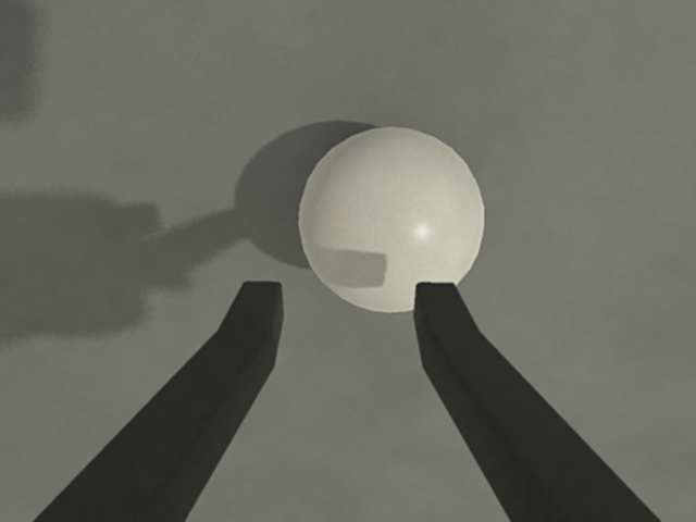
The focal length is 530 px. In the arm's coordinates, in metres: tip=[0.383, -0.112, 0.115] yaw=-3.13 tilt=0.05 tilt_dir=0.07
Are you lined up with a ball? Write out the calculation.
Ball: at (389, 218)
Spot straight below the gripper: (352, 252)
Offset right in the picture ≈ 0.010 m
Offset up in the picture ≈ 0.010 m
Picture right, in the arm's axes = (cos(yaw), sin(yaw)) = (cos(-3.13), sin(-3.13)) = (-1.000, -0.012)
Picture up, in the arm's axes = (-sin(yaw), cos(yaw)) = (0.012, -1.000)
Move = offset right * picture right + offset up * picture up = 0.010 * (-1.000, -0.012) + 0.010 * (0.012, -1.000) = (-0.010, -0.010) m
Goal = tip + move = (0.383, -0.112) + (-0.010, -0.010) = (0.373, -0.122) m
Distance to move = sqrt((-0.010)^2 + (-0.010)^2) = 0.014 m
Lined up (within 0.02 m)? 0.014 < 0.02, so yes
